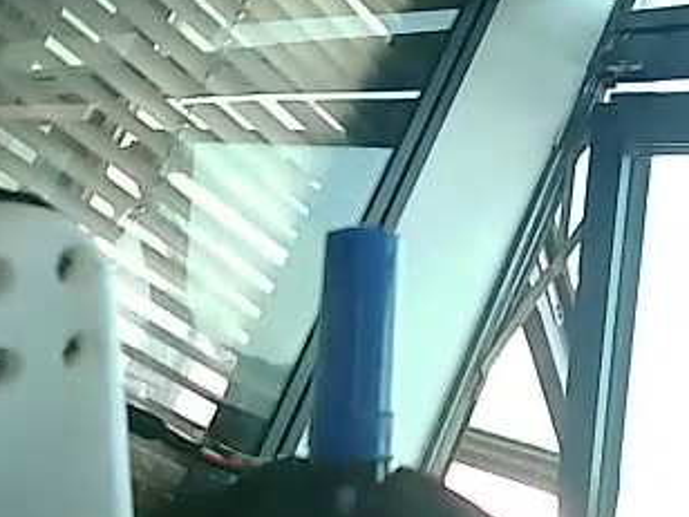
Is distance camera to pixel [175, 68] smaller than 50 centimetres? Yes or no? No
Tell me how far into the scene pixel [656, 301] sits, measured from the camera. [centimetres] 79.5 centimetres
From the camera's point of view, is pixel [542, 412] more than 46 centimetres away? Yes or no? Yes
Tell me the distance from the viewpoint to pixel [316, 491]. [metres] 0.118 metres
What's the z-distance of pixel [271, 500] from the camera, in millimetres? 117 millimetres
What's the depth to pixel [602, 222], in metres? 0.840 metres
